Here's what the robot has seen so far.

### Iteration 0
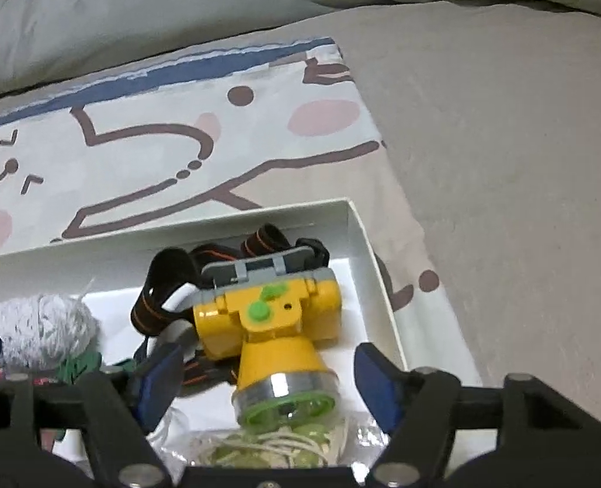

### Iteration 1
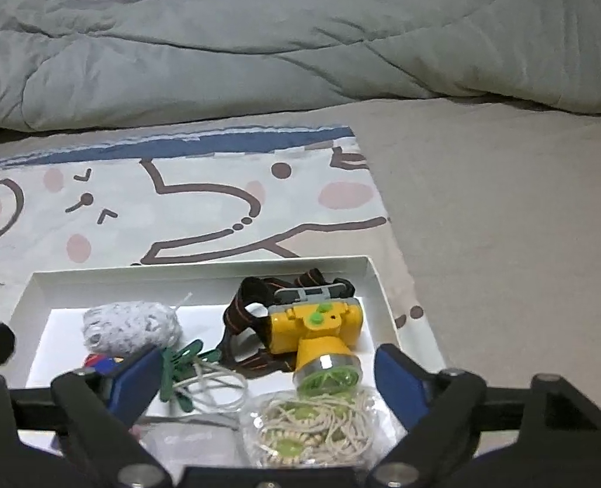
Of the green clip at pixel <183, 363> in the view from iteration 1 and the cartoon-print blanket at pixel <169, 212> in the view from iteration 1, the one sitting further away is the cartoon-print blanket.
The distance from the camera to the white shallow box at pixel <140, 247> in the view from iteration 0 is 0.253 m.
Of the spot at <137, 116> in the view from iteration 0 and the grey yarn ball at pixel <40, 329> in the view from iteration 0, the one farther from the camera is the spot at <137, 116> in the view from iteration 0.
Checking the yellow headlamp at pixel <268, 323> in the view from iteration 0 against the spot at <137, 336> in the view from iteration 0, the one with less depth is the yellow headlamp at pixel <268, 323> in the view from iteration 0.
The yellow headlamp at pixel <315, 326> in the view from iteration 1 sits 0.308 m from the camera.
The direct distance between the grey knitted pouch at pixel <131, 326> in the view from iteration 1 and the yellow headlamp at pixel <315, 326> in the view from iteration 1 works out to 0.144 m.
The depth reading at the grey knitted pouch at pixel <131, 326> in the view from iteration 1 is 0.322 m.
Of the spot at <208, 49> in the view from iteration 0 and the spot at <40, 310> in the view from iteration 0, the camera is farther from the spot at <208, 49> in the view from iteration 0.
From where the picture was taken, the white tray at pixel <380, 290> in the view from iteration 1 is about 0.348 m away.
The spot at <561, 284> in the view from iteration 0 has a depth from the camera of 0.256 m.
